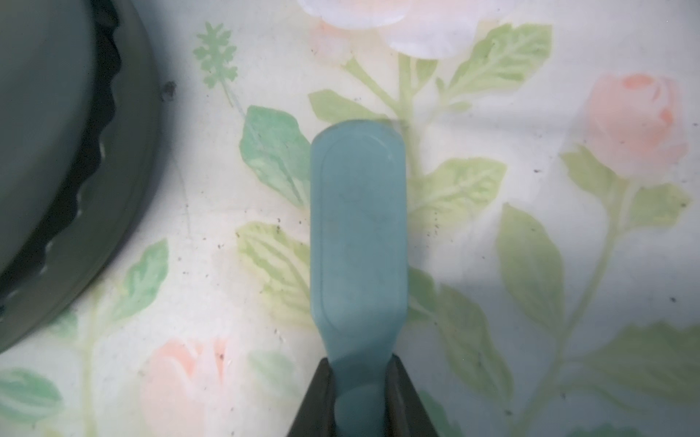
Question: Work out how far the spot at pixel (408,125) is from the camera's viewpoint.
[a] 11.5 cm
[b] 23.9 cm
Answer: [a] 11.5 cm

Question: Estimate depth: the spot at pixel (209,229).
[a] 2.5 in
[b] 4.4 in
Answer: [b] 4.4 in

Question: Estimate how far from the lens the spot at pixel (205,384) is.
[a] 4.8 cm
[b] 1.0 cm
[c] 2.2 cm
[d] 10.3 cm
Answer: [d] 10.3 cm

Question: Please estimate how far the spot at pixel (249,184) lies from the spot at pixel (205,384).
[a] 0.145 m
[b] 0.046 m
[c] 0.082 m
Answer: [c] 0.082 m

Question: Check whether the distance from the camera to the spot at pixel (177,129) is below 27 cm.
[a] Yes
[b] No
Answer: [a] Yes

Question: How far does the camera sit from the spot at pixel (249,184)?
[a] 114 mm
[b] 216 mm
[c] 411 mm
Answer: [a] 114 mm

